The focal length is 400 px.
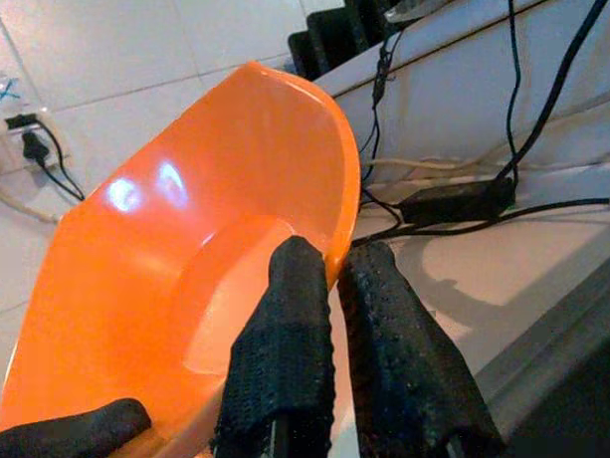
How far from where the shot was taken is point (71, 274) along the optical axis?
0.234m

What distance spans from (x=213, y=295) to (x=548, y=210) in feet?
1.211

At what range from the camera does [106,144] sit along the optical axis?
28.37 inches

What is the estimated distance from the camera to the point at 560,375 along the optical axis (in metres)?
0.216

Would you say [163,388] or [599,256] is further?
[599,256]

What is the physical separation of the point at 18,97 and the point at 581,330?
808 mm

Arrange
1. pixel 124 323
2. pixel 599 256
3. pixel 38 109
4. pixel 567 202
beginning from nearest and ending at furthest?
pixel 124 323 < pixel 599 256 < pixel 567 202 < pixel 38 109

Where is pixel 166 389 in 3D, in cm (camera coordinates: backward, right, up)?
(-18.8, -6.5, -7.6)

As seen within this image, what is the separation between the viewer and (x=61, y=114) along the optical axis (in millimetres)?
682

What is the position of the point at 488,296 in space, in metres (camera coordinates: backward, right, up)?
(-0.313, 0.145, -0.053)

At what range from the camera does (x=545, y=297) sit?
0.285m

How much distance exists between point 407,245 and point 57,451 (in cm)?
40.0

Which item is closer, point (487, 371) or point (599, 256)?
point (487, 371)

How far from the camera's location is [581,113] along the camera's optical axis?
0.369 metres

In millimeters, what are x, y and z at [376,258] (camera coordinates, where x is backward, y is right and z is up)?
(-86, 15, -6)

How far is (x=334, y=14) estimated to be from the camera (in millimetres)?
707

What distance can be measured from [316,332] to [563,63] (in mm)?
339

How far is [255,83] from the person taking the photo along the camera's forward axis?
0.185 meters

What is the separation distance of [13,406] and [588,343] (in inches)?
11.96

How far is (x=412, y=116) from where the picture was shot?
544 millimetres

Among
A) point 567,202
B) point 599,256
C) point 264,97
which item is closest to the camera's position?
point 264,97

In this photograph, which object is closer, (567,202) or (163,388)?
(163,388)

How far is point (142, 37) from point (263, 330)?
0.829m
